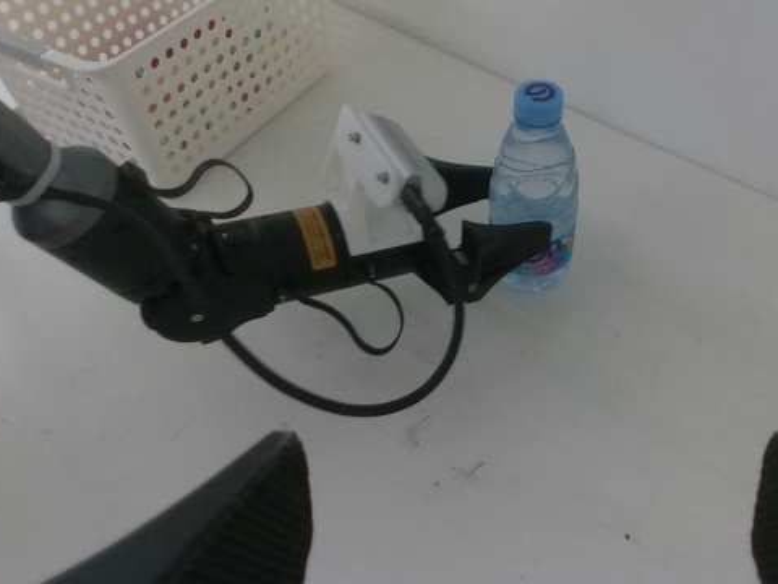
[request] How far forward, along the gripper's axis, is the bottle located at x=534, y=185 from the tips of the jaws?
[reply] 37.7 cm
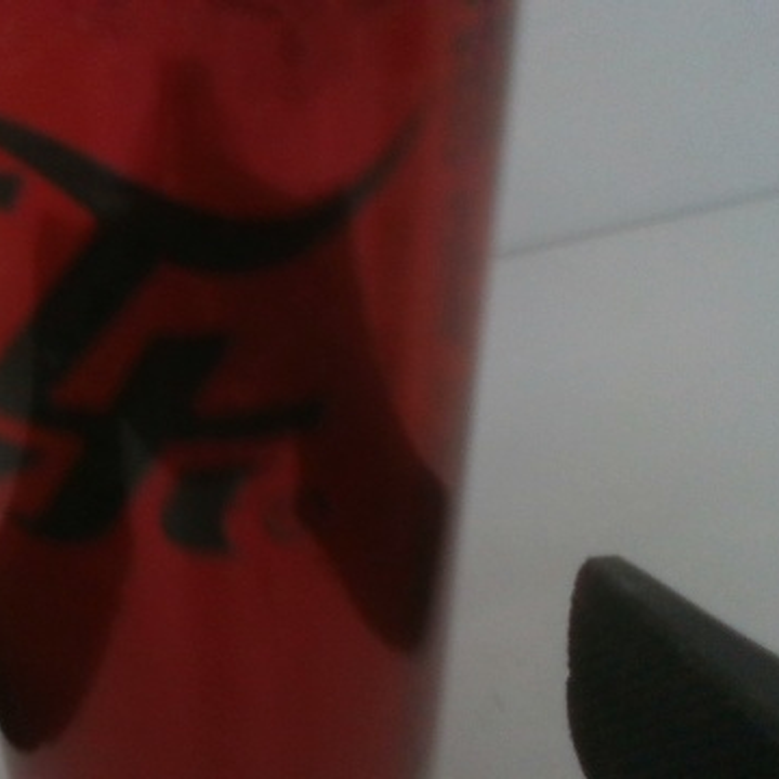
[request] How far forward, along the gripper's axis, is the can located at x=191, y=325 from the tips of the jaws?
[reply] 0.6 cm
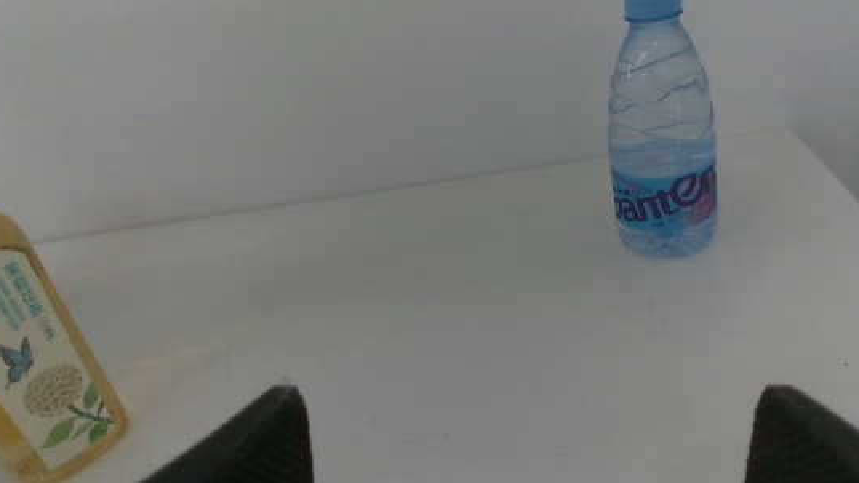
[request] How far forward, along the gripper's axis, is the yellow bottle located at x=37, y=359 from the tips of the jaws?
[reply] 21.4 cm
